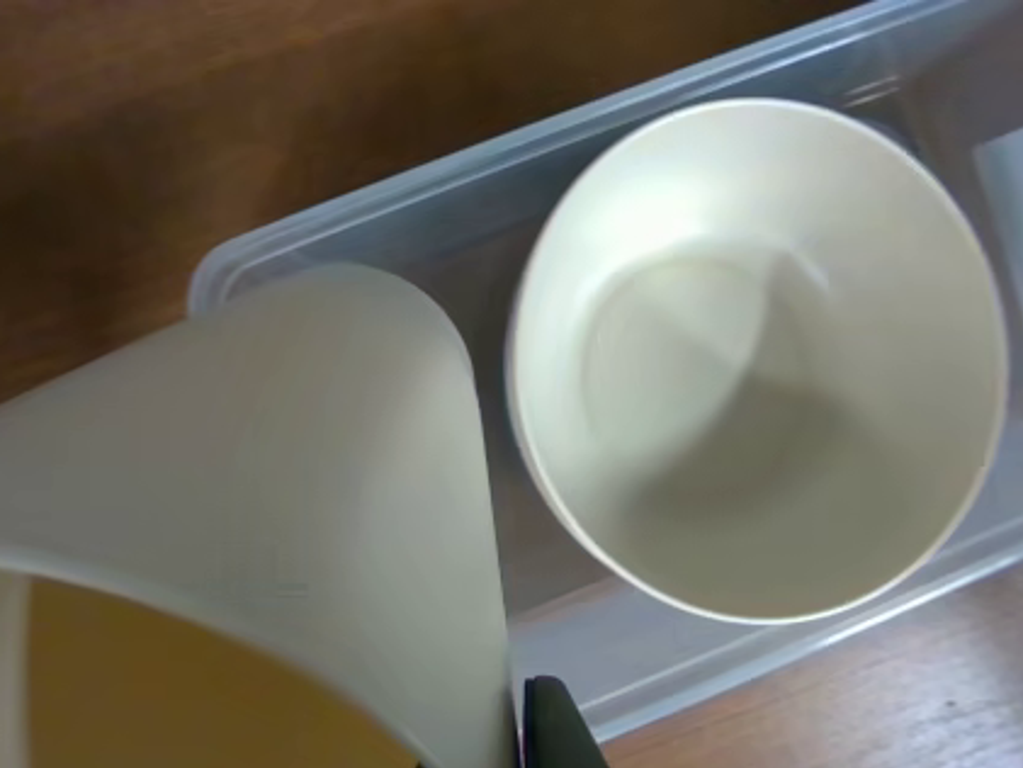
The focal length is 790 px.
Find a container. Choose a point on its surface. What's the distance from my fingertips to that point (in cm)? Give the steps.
Where the fingertips would meet: pixel (511, 718), depth ≈ 9.5 cm
Container: pixel (999, 83), depth ≈ 29.8 cm
Ahead = object depth − fingertip depth = 29.8 − 9.5 = 20.3 cm
Right of the fingertips ≈ 18.5 cm
Down from the fingertips ≈ -16.9 cm
Straight-line distance = √(ahead² + right² + down²) = √(20.3² + 18.5² + (-16.9)²) = 32.2 cm
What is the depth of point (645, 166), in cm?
26.4
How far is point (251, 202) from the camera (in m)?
0.32
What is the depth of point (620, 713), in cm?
25.7
